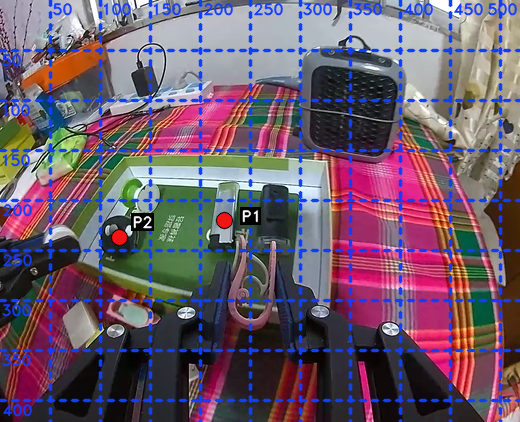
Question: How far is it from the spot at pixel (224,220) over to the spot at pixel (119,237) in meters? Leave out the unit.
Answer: 0.101

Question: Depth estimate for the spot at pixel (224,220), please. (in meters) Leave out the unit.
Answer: 0.207

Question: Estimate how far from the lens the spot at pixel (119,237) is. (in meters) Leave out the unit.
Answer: 0.189

